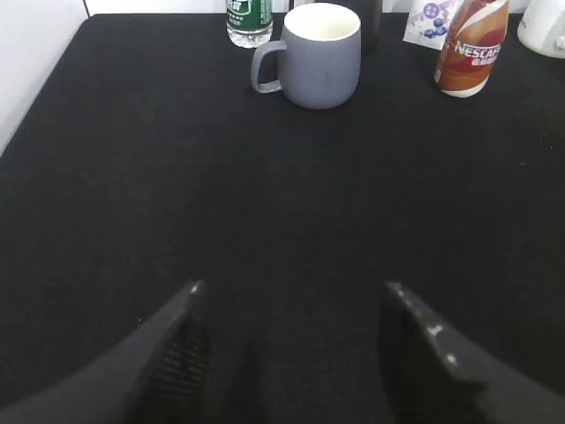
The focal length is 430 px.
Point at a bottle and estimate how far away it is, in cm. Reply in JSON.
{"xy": [479, 26], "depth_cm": 44.2}
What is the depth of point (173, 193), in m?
0.391
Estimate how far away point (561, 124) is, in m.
0.465
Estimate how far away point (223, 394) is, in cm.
27.5
